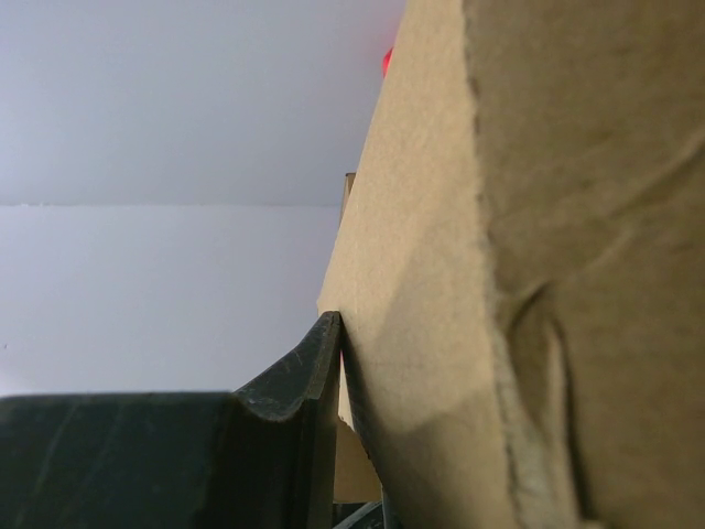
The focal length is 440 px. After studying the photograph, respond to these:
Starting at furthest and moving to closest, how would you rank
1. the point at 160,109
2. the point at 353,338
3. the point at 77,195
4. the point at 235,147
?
the point at 77,195 > the point at 235,147 > the point at 160,109 > the point at 353,338

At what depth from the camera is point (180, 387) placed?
72.2 centimetres

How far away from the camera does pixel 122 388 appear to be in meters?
0.709

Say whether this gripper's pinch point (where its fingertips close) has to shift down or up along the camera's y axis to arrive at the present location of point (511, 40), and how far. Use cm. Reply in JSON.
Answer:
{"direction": "up", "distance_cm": 4.8}

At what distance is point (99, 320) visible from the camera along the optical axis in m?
0.754

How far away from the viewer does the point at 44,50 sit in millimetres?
547

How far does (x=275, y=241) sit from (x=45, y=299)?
1.369 feet

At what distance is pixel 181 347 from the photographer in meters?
0.752

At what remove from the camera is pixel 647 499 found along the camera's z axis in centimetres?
2.9

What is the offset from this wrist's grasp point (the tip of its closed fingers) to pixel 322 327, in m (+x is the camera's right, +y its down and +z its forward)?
(-0.010, -0.001, -0.022)

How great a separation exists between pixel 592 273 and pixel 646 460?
24 mm

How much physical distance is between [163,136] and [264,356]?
1.326 ft

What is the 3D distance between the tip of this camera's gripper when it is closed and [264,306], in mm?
681

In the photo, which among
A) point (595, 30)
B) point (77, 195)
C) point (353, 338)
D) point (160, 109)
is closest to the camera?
point (595, 30)

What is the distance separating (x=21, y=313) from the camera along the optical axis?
74.0 cm

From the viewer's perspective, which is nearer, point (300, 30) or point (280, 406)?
point (280, 406)

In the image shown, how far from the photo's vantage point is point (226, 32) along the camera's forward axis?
551mm

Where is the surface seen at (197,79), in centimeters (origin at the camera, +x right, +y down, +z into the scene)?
(-23.2, -27.2, 61.0)

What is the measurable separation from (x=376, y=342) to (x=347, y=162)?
0.736 meters

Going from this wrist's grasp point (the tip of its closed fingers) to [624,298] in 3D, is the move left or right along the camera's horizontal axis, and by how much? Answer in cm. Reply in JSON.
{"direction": "right", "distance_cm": 3.1}

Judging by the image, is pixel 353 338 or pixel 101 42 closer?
pixel 353 338

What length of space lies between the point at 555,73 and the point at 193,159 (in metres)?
0.786

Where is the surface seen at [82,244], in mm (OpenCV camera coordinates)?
(-529, -52, 812)

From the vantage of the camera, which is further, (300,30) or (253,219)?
(253,219)

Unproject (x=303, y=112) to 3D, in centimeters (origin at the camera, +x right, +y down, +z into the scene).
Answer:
(-9.2, -25.1, 68.6)

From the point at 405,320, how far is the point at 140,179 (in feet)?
2.734

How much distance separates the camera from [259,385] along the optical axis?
0.280 ft
